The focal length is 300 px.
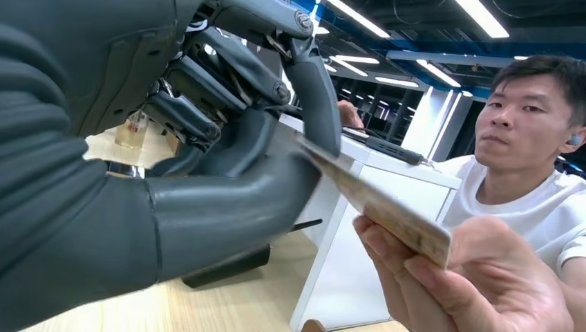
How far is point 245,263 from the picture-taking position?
41.7 centimetres
